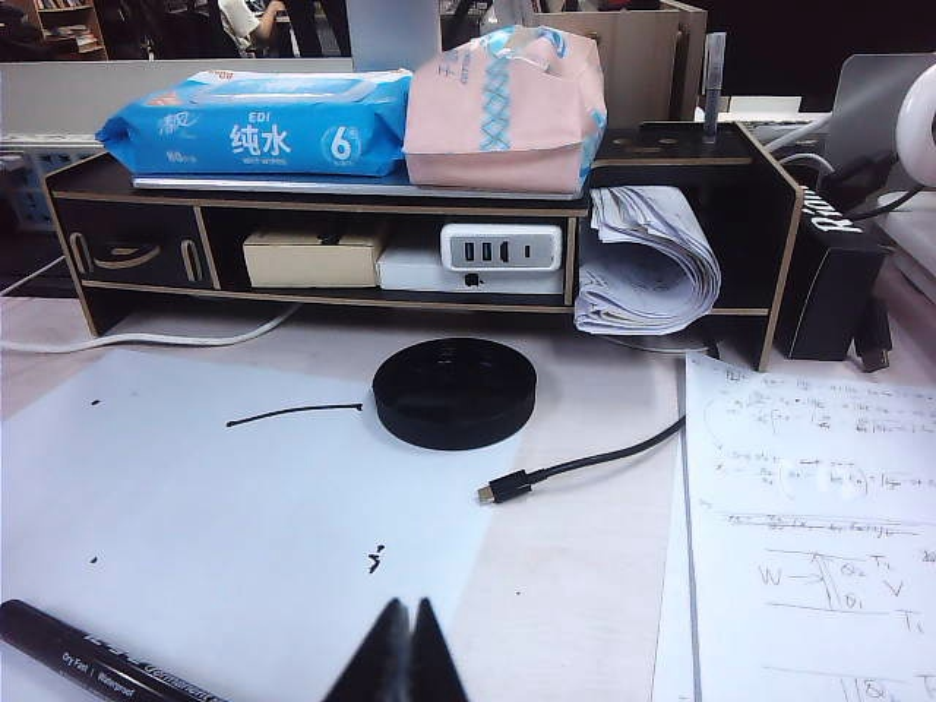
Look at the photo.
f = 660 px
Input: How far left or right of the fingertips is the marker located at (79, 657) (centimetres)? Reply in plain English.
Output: That's 14.1 centimeters to the left.
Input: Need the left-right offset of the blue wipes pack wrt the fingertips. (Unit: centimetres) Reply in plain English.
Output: That's 15.8 centimeters to the left.
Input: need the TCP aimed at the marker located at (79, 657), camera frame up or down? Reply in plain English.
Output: The gripper should go down.
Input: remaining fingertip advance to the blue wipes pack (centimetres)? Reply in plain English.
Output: About 36.7 centimeters.
